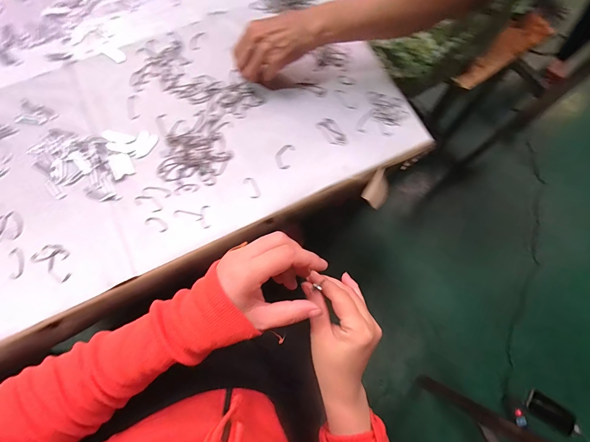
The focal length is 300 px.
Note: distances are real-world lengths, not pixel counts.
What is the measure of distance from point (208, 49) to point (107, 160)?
0.808 ft

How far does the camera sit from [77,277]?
398 millimetres

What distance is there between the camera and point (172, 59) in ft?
1.62

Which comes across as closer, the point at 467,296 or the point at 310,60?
the point at 310,60

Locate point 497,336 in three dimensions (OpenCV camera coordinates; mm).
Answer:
(745, 425, 1105)

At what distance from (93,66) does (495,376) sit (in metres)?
1.43

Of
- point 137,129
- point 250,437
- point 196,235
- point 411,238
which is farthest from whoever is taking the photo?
point 411,238

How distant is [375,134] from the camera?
461mm

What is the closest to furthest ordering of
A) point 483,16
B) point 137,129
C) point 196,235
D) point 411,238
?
point 196,235 < point 137,129 < point 483,16 < point 411,238

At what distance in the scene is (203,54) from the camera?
0.50 metres

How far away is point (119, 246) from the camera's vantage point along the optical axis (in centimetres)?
41.0

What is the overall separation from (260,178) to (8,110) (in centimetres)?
40.2

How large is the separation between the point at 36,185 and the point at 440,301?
49.01 inches

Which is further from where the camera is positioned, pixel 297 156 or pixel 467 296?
pixel 467 296

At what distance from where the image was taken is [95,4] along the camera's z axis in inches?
20.45

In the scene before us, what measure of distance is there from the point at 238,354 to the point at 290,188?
23.2 cm

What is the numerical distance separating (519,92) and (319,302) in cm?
146.6

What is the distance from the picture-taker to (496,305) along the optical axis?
1138 mm

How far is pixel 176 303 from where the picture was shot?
0.849 ft

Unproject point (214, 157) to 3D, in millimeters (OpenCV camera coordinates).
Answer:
(-121, -95, 447)

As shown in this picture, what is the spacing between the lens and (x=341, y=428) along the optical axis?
0.29m

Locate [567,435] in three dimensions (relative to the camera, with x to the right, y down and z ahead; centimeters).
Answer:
(94.1, 74.2, 104.2)

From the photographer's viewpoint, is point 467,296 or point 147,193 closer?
point 147,193
